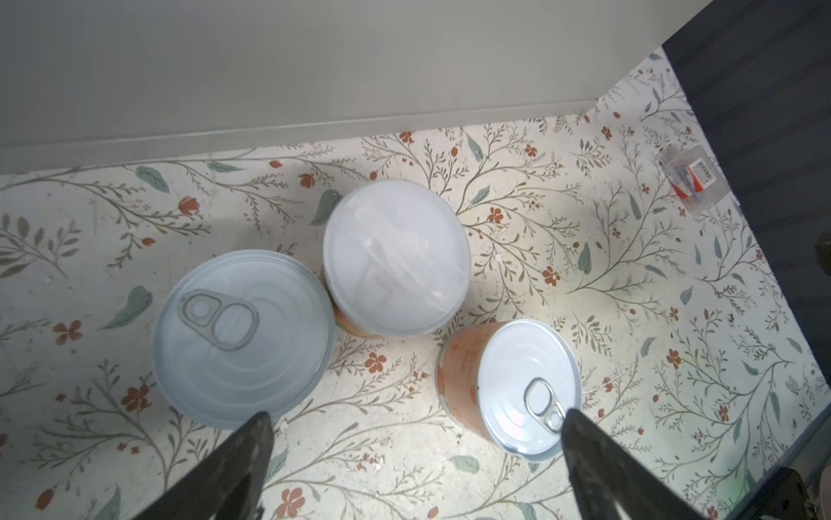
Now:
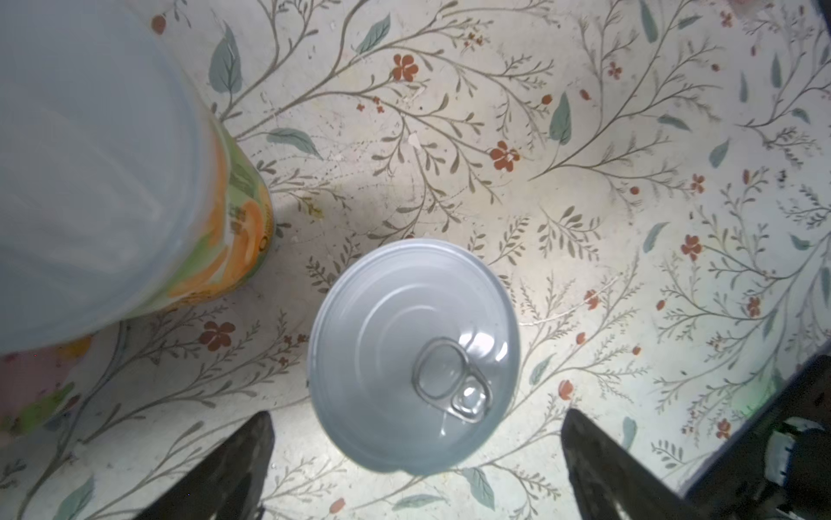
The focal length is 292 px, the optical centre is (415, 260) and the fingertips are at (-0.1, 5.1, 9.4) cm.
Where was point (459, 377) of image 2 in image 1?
[549, 406]
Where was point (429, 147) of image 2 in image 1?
[507, 263]
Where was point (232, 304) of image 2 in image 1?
[386, 343]
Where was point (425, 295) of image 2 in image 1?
[532, 352]
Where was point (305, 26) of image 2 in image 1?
[445, 186]
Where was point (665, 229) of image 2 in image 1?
[654, 342]
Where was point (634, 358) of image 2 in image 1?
[639, 437]
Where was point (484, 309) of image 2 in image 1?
[562, 368]
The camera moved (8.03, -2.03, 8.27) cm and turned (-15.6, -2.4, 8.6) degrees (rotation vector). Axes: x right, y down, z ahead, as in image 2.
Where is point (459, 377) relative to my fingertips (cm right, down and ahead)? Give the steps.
Match in image 1: (549, 406)
Lens distortion: small
Without the rotation = (549, 406) rotated by (15.6, 2.4, -8.6) degrees = (566, 298)
Parallax in x = 566 - 459 = 107 px
Pixels from centre = 566 - 415 = 151 px
Depth = (focal length * move right - pixels from centre * move ahead) / parallax = (292 * 8.03 - 151 * 8.27) / 107 = (2344.76 - 1248.77) / 107 = 1095.99 / 107 = 10.2 cm
Right of the camera ~ 1.5 cm
Down from the camera ~ 3.8 cm
Offset = (right, down, depth) - fingertips = (1.5, 3.8, 10.2) - (-0.1, 5.1, 9.4) = (1.6, -1.3, 0.8) cm
Would the fingertips close on that exact spot? maybe
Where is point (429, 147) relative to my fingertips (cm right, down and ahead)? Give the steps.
Match in image 1: (507, 263)
Lens distortion: small
Without the rotation = (507, 263) rotated by (15.6, 2.4, -8.6) degrees = (518, 166)
Parallax in x = 518 - 429 = 89 px
Pixels from centre = 518 - 415 = 103 px
Depth = (focal length * move right - pixels from centre * move ahead) / parallax = (292 * 8.03 - 103 * 8.27) / 89 = (2344.76 - 851.81) / 89 = 1492.95 / 89 = 16.8 cm
Right of the camera ~ 0.8 cm
Down from the camera ~ -6.0 cm
Offset = (right, down, depth) - fingertips = (0.8, -6.0, 16.8) - (-0.1, 5.1, 9.4) = (0.9, -11.1, 7.4) cm
Would the fingertips close on that exact spot? no
